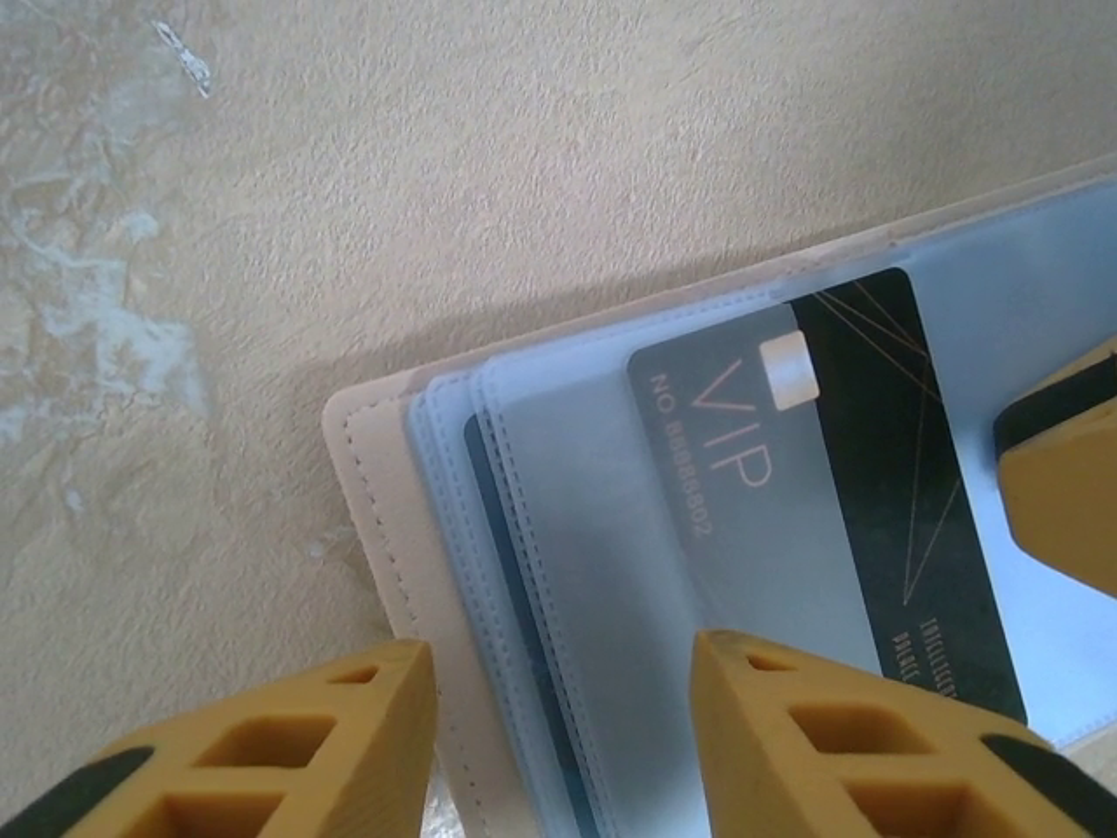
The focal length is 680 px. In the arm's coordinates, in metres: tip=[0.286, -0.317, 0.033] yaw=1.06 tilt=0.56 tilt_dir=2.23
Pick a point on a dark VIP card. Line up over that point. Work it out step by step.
Dark VIP card: pixel (878, 414)
Where the gripper would land: (550, 653)
Offset right in the image ≈ 0.056 m
Offset up in the image ≈ 0.036 m
Image right, in the arm's axes = (cos(yaw), sin(yaw)) = (cos(1.06), sin(1.06)) = (0.489, 0.872)
Image up, in the arm's axes = (-sin(yaw), cos(yaw)) = (-0.872, 0.489)
Move = offset right × image right + offset up × image up = 0.056 × (0.489, 0.872) + 0.036 × (-0.872, 0.489) = (-0.004, 0.066) m
Goal = tip + move = (0.286, -0.317) + (-0.004, 0.066) = (0.282, -0.251) m
Distance to move = √((-0.004)² + 0.066²) = 0.066 m
Lined up to begin with (within 0.02 m)? 0.066 ≥ 0.02, so no
